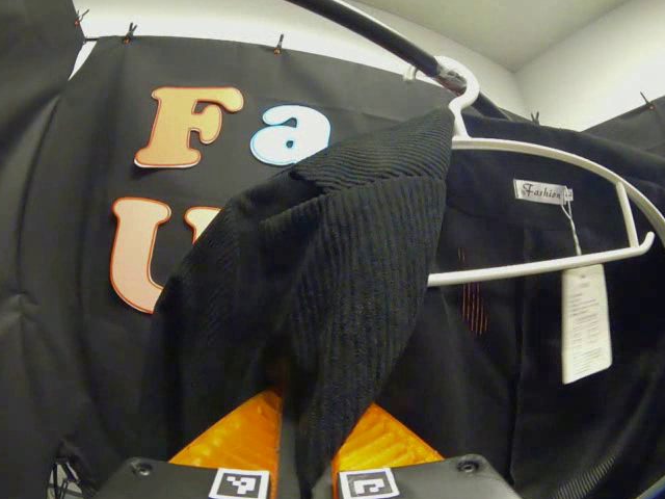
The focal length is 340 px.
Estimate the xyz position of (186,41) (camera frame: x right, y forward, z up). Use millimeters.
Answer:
(-503, 866, 828)

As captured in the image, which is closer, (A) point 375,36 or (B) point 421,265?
(B) point 421,265

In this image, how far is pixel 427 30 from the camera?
169.5 centimetres

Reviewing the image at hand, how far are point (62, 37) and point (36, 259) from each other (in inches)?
30.84

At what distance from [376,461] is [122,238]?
35.12 inches

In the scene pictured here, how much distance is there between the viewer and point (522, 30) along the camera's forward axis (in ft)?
5.039

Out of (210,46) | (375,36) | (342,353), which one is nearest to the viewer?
(342,353)

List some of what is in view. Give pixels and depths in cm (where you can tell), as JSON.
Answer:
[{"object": "thin white hanger", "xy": [552, 264]}, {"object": "garment", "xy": [327, 263], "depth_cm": 11.4}]

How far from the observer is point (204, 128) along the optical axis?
2.771 feet

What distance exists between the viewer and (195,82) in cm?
85.6

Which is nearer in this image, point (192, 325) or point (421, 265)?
point (421, 265)

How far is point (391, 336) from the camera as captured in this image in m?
0.102

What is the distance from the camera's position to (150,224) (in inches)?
30.71

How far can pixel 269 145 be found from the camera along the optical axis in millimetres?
889

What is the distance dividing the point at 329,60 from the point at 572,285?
1156mm

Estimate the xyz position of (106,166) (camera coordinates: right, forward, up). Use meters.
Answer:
(-0.641, 0.759, 0.258)

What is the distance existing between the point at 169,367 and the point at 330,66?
1165mm

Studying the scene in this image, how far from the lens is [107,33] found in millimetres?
785
